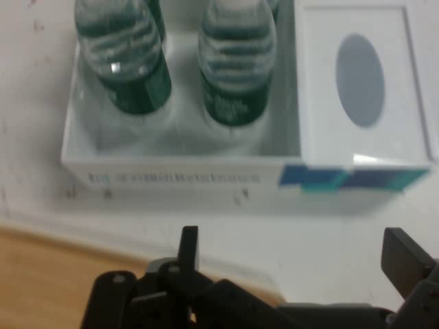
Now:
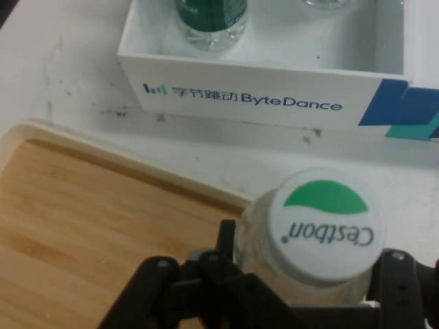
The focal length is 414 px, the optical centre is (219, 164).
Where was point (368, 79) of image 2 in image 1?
[274, 166]
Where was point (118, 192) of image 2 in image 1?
[77, 270]
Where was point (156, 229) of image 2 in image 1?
hidden
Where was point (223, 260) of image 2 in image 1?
on the gripper
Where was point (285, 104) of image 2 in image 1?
[214, 181]
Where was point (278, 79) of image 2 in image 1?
[203, 168]
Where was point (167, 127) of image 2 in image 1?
[114, 203]
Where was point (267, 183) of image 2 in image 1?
[207, 244]
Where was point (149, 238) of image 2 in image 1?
hidden
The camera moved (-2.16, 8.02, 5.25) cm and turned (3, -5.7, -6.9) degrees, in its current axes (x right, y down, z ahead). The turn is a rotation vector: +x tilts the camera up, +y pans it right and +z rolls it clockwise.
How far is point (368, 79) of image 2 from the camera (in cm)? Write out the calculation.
In image 1: (274, 166)
Lens distortion: small
Corrected for the turn = (274, 166) rotated by (-3, 5.7, 6.9) degrees = (315, 197)
Disparity in y = 197 - 79 = 118 px
Pixels from centre = 197 - 164 = 33 px
Depth = (focal length * move down - pixels from centre * move ahead) / disparity = (414 * 8.02 - 33 * 5.25) / 118 = (3320.28 - 173.25) / 118 = 3147.03 / 118 = 26.7 cm
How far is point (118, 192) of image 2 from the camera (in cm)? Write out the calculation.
In image 1: (77, 270)
Lens distortion: small
Corrected for the turn = (77, 270) rotated by (-3, 5.7, 6.9) degrees = (107, 275)
Disparity in y = 275 - 192 = 83 px
Pixels from centre = 275 - 164 = 111 px
Depth = (focal length * move down - pixels from centre * move ahead) / disparity = (414 * 8.02 - 111 * 5.25) / 83 = (3320.28 - 582.75) / 83 = 2737.53 / 83 = 33.0 cm
